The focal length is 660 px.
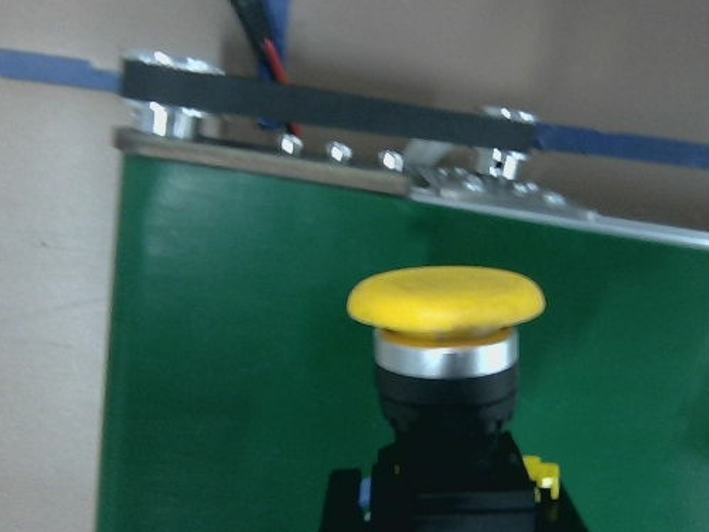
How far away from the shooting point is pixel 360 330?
0.189m

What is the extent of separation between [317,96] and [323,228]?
0.121ft

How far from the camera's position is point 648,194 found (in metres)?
0.255

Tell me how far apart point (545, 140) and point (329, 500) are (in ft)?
0.542

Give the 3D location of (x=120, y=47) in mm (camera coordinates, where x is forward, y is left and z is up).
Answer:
(237, 82, 77)

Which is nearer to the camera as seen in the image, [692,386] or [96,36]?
[692,386]

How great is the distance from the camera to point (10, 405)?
0.274 m

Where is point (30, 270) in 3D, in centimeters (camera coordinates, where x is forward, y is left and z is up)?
(25.9, 12.4, -0.2)

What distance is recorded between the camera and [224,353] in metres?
0.190

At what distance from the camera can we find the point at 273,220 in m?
0.180

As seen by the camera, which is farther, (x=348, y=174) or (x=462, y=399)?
(x=348, y=174)

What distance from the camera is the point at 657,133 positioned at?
0.248 m

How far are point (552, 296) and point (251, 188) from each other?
0.299 feet

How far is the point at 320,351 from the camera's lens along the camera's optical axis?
0.625ft

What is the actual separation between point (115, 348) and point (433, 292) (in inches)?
4.04

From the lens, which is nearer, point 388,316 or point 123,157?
point 388,316

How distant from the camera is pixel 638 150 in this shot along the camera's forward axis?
250mm

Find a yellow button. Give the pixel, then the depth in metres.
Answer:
(446, 341), 0.138 metres
